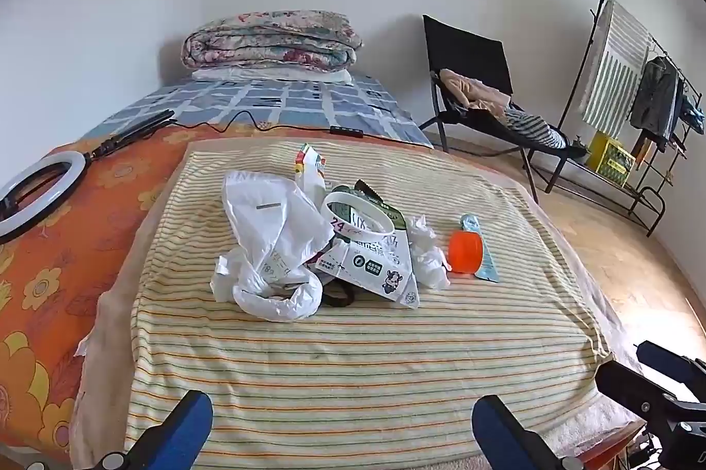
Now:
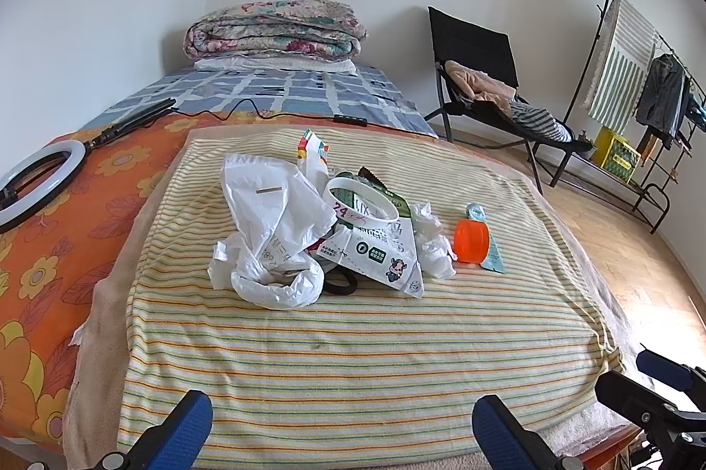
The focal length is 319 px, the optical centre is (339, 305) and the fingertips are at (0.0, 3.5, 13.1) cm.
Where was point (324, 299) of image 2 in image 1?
[323, 311]
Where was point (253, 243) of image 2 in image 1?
[254, 258]
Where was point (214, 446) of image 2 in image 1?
[220, 453]
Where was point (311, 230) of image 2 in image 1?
[309, 244]
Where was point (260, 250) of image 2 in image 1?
[261, 264]
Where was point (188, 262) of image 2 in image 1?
[190, 275]
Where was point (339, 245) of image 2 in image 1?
[337, 259]
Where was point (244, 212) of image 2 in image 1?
[245, 227]
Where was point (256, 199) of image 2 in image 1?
[256, 214]
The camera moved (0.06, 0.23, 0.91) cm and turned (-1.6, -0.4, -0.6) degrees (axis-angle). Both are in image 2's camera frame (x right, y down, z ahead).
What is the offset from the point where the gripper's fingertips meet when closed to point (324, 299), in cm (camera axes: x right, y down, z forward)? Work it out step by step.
Same point in image 1: (323, 311)
Lens distortion: small
With the camera's turn undone = (323, 311) rotated by (1.6, 0.4, 0.6) degrees = (325, 302)
Shift in y = 302 − 299 = 3 px, too small to triangulate
Depth by eye ≈ 26.2 cm
Right of the camera = (x − centre x) × depth / focal length = (324 − 339) × 26.2 / 319 = -1.2 cm
Down from the camera = (y − centre y) × depth / focal length = (299 − 305) × 26.2 / 319 = -0.5 cm
Offset = (right, down, depth) − fingertips = (-1.2, -0.5, 26.2) − (0.0, 3.5, 13.1) = (-1.2, -4.0, 13.1) cm
Between the fingers? no
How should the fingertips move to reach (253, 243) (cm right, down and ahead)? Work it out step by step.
Same point in image 1: (254, 258)
Lens distortion: small
With the camera's turn undone = (254, 258) rotated by (1.6, 0.4, 0.6) degrees = (257, 248)
Shift in y = 248 − 243 = 5 px, too small to triangulate
Depth by eye ≈ 22.3 cm
Right of the camera ≈ -6.2 cm
Down from the camera ≈ -4.5 cm
Offset = (right, down, depth) − fingertips = (-6.2, -4.5, 22.3) − (0.0, 3.5, 13.1) = (-6.2, -8.0, 9.2) cm
Between the fingers? no
